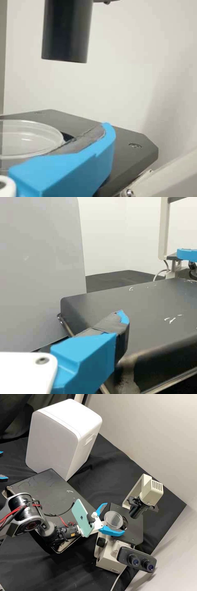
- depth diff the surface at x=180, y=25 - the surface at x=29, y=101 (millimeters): -235
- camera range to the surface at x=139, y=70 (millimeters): 501
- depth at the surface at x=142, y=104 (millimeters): 498
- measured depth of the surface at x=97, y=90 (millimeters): 557
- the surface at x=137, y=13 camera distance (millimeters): 491
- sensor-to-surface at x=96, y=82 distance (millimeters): 559
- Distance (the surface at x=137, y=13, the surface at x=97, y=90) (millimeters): 193
